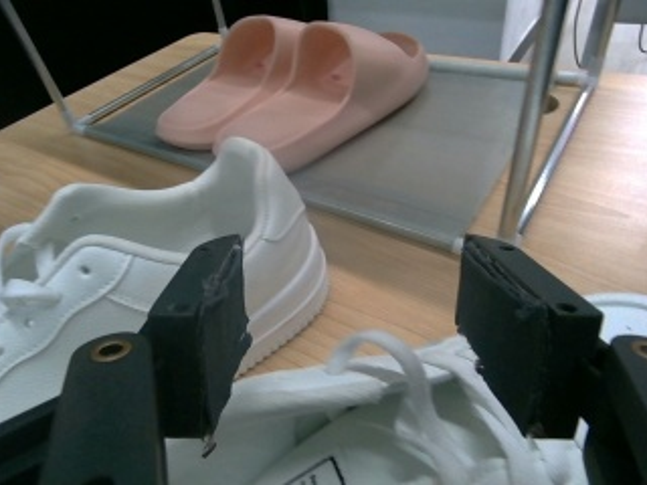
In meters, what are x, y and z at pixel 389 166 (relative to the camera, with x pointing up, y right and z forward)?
(0.062, 0.053, 0.359)

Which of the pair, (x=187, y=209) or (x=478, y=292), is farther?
(x=187, y=209)

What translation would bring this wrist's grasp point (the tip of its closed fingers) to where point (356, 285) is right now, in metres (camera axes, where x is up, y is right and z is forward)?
(-0.021, 0.014, 0.164)

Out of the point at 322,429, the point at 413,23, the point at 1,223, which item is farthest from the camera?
the point at 413,23

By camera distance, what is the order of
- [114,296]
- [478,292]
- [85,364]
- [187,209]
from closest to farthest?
[85,364] < [478,292] < [114,296] < [187,209]

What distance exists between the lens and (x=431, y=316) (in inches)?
9.94

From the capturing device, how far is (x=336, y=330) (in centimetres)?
25.4

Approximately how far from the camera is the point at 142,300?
0.18 m

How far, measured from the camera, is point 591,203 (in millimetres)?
302

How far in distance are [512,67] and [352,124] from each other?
0.625ft

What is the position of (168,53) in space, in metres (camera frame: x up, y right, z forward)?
(0.282, -0.231, 0.647)

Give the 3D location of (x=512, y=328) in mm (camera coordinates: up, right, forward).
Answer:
(-15, 34, 80)

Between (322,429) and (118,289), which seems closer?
(322,429)

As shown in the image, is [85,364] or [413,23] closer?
[85,364]

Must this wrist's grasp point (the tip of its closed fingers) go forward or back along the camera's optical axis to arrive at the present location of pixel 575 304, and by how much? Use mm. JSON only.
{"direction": "back", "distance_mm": 40}

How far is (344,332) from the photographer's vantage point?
0.830 feet

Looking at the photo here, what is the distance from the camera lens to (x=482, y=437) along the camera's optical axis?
0.13m

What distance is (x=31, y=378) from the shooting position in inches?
6.82

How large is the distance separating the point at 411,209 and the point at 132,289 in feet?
0.67

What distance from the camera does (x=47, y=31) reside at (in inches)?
38.51

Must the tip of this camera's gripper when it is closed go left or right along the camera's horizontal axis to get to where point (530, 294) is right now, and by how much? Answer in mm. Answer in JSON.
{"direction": "right", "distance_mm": 30}

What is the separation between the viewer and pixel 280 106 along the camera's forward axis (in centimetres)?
40.1

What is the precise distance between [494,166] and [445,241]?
97mm

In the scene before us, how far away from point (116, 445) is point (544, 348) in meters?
0.06

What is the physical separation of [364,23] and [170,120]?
1.56 m

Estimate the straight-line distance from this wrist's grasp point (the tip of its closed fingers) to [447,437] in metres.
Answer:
0.06

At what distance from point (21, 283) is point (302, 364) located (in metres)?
0.14
